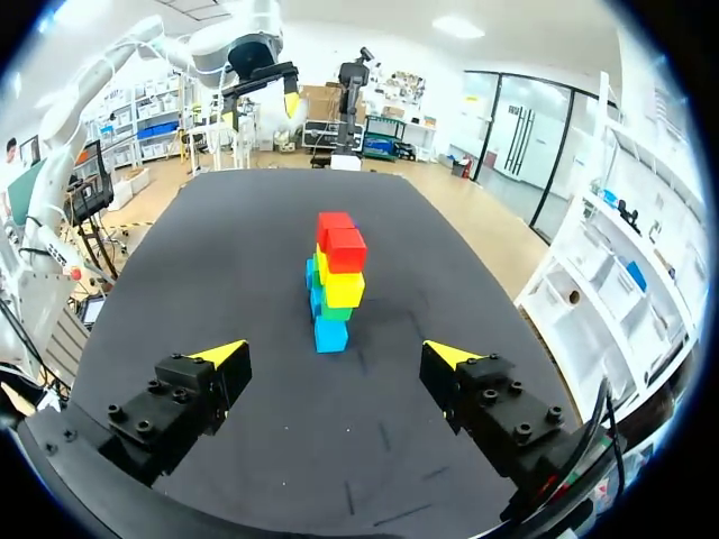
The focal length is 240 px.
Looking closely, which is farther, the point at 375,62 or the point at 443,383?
the point at 375,62

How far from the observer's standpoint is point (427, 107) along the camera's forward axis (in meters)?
3.763

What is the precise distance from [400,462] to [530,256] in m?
2.778

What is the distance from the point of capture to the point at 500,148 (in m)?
3.255

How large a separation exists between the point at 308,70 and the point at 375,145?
1823 mm

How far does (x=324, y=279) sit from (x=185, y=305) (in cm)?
19.6

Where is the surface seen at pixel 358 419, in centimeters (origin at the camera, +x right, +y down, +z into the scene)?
(1.4, 15.1, 19.1)

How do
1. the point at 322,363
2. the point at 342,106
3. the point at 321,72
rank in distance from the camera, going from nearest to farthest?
the point at 322,363, the point at 342,106, the point at 321,72

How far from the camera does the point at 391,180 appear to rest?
2.349 feet

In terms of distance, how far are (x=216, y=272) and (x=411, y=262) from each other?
1.032ft

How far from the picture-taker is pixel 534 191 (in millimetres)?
2752

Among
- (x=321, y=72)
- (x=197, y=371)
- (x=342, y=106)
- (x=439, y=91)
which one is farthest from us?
(x=439, y=91)

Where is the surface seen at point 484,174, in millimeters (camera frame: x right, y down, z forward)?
(2665, -1658, 3724)

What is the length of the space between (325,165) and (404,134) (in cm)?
219.8

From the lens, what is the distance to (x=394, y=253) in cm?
40.8

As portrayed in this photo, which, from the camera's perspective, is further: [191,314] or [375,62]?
[375,62]

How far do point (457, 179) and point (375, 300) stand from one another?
4.260 metres

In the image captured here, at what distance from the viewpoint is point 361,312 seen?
29.8 cm

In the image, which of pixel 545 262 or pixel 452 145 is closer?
pixel 545 262

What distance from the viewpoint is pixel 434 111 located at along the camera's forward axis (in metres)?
3.822

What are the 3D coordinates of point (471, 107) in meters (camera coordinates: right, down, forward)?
(2.517, -3.071, 3.470)

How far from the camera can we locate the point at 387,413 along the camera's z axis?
19.8 cm

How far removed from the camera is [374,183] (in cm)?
66.4
